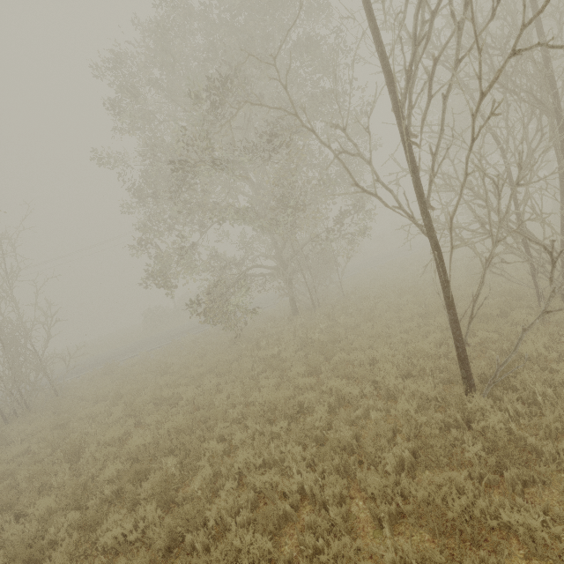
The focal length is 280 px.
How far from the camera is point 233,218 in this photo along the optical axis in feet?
34.1

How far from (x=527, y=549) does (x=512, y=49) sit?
4949mm

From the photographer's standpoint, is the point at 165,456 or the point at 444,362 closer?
the point at 444,362

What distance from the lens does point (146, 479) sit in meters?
6.17

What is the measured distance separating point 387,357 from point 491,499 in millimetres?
3573

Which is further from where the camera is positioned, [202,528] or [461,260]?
[461,260]

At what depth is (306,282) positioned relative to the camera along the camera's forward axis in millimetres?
15266

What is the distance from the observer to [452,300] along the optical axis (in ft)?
16.2

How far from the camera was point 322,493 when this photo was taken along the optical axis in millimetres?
4285

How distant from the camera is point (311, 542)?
3645mm

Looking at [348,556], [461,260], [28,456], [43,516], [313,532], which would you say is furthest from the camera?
[461,260]

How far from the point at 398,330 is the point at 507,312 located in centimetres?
320

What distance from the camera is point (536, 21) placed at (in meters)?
6.33

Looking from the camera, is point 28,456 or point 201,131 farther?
point 28,456

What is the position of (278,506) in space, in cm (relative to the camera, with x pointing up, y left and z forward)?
(-341, 6, 429)

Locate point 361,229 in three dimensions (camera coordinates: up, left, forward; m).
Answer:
(2.50, -3.81, 13.47)

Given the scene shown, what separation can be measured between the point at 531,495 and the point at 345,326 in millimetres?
8289

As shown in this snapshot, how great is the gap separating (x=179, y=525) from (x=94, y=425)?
7.43 metres

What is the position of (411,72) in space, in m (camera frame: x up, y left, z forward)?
(3.15, -1.94, 4.24)

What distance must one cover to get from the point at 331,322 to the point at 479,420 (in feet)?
26.5

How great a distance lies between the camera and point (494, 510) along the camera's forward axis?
344 centimetres

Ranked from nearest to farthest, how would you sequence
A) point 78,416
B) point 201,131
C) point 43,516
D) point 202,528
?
point 202,528, point 43,516, point 201,131, point 78,416

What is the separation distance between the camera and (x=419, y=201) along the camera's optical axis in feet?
15.5
